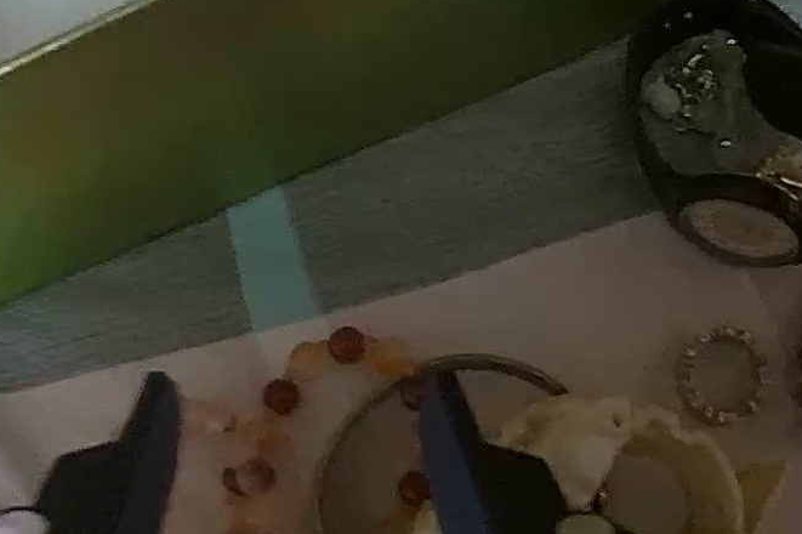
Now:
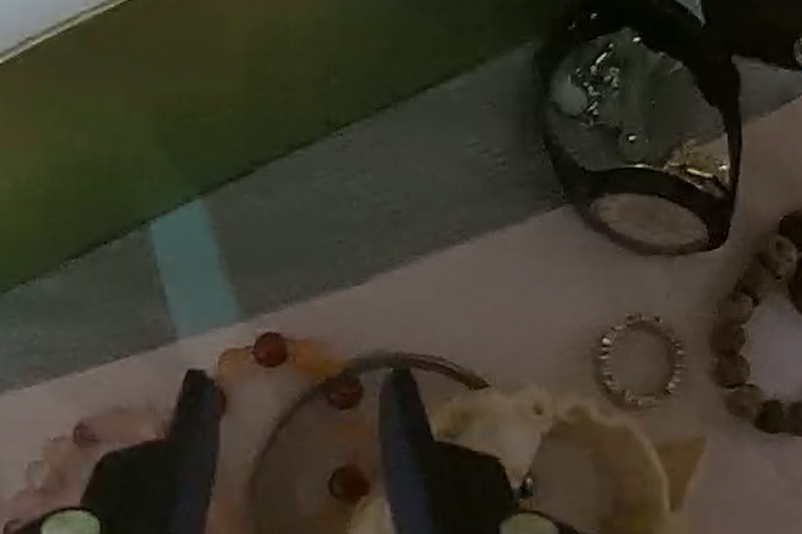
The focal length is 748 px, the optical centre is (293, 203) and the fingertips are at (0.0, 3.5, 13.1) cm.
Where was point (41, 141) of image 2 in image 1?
[116, 120]
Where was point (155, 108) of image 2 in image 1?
[236, 91]
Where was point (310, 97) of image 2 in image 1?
[398, 87]
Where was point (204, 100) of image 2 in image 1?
[291, 85]
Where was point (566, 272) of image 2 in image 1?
[653, 279]
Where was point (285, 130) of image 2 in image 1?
[371, 120]
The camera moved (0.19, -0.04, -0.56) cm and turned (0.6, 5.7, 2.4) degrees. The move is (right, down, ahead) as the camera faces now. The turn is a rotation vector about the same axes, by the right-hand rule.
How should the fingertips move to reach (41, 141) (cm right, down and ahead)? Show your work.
Same point in image 1: (116, 120)
Lens distortion: small
With the camera's turn undone = (116, 120) rotated by (-0.6, -5.7, -2.4) degrees = (32, 135)
Shift in x = 32 − 41 = -9 px, too small to triangulate
Depth by eye ≈ 14.0 cm
Right of the camera ≈ -4.9 cm
Down from the camera ≈ -1.2 cm
Offset = (right, down, depth) − fingertips = (-4.9, -1.2, 14.0) − (0.0, 3.5, 13.1) = (-4.9, -4.7, 0.9) cm
Between the fingers? no
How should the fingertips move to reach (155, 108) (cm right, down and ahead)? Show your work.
Same point in image 1: (236, 91)
Lens distortion: small
With the camera's turn undone = (236, 91) rotated by (-0.6, -5.7, -2.4) degrees = (156, 102)
Shift in y = 102 − 108 = -6 px, too small to triangulate
Depth by eye ≈ 14.9 cm
Right of the camera = (x − centre x) × depth / focal length = (155 − 293) × 14.9 / 748 = -2.7 cm
Down from the camera = (y − centre y) × depth / focal length = (108 − 203) × 14.9 / 748 = -1.9 cm
Offset = (right, down, depth) − fingertips = (-2.7, -1.9, 14.9) − (0.0, 3.5, 13.1) = (-2.7, -5.4, 1.8) cm
Between the fingers? no
